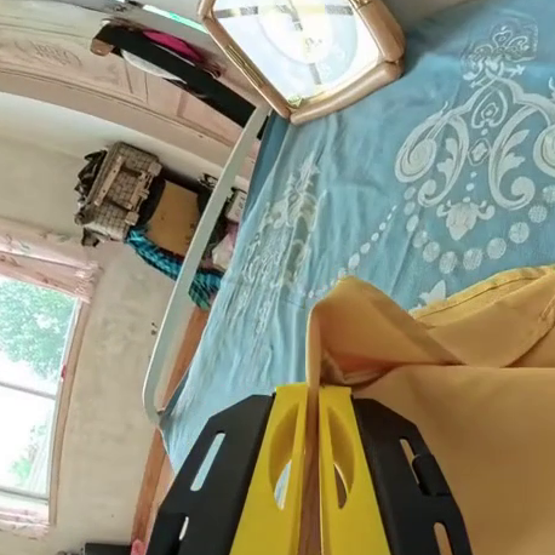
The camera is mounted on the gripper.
Between the point at (375, 124) and the point at (261, 139), what's closest to the camera? the point at (375, 124)
Depth to the point at (485, 131), please. A rough figure will do. roughly 15 inches
Please determine how far apart the point at (27, 293) and the point at (485, 131) are. A rough figure will do. roughly 156 inches
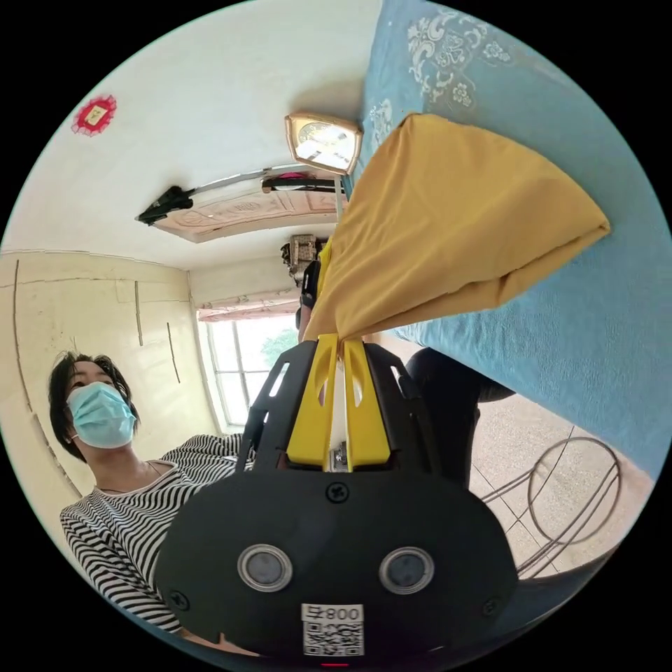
Between the point at (194, 234) and the point at (245, 197), what's closest to the camera? the point at (245, 197)
Depth to the point at (274, 352), please. A rough figure will do. roughly 173 inches
Please determine how far apart the point at (245, 197) and the point at (274, 352) are. A rough figure will do. roughly 132 inches
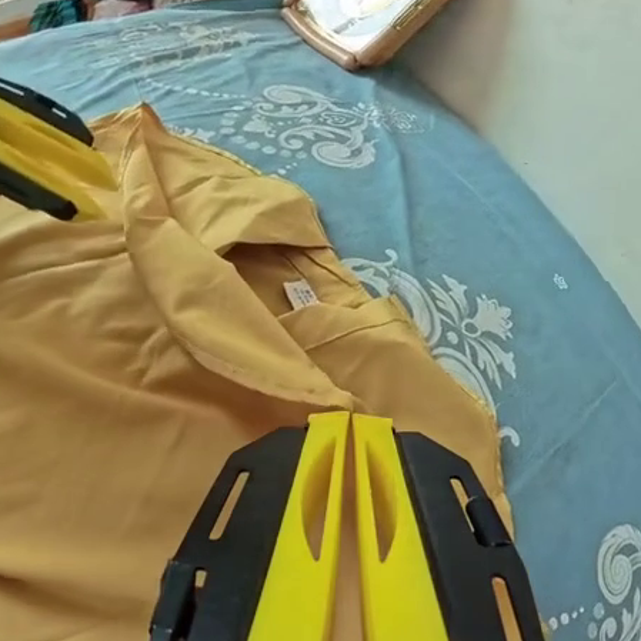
Between the point at (46, 350) and the point at (493, 162), what's closest to the camera? the point at (46, 350)
Depth to the point at (606, 246), please. A rough figure will do. roughly 28 inches
Please determine how far apart the point at (606, 246) and the point at (640, 447) are. A rough figure will do. roughly 17 inches
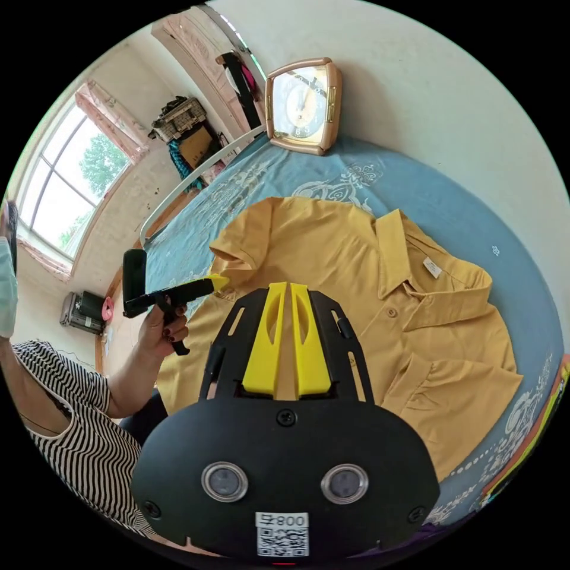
Between the point at (329, 258) and the point at (156, 211), what's closest to the camera? the point at (329, 258)
Depth to the point at (411, 267), please. A rough figure will do. roughly 12 inches
Please determine how far apart the point at (355, 252) and the point at (302, 207) are. A rough figure will do. roughly 8 inches
